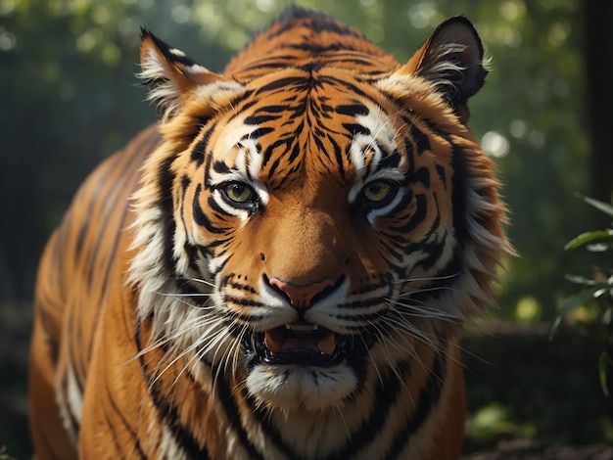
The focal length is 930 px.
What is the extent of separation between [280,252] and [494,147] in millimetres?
10653

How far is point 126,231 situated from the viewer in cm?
335

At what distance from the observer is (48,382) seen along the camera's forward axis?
13.9ft

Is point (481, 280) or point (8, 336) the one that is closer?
point (481, 280)

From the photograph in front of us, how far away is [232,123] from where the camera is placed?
275cm

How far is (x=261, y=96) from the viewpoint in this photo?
2.84 metres

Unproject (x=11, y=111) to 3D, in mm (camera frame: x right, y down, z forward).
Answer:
(-3597, -1450, 11352)

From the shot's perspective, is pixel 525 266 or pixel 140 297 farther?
pixel 525 266

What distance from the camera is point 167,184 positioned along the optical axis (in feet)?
9.39

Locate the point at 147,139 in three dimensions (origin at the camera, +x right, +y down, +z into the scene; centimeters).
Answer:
(-68, -39, 398)

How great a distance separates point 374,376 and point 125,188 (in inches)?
59.4

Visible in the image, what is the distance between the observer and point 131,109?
11.6 m

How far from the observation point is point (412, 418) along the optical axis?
2895mm

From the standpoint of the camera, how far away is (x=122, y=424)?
2.93 metres

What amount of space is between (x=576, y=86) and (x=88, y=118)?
620 cm

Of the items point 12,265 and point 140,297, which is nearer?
point 140,297

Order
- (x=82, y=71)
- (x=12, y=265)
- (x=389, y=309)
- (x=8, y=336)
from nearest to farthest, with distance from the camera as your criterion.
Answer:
(x=389, y=309) < (x=8, y=336) < (x=82, y=71) < (x=12, y=265)

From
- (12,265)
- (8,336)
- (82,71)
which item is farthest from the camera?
(12,265)

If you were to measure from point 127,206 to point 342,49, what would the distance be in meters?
1.07

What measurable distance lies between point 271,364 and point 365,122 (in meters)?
0.74

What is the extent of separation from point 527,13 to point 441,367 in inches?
349

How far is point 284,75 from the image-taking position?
2.91 meters

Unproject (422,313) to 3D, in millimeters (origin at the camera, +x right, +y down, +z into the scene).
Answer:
(341, 246, 2736)
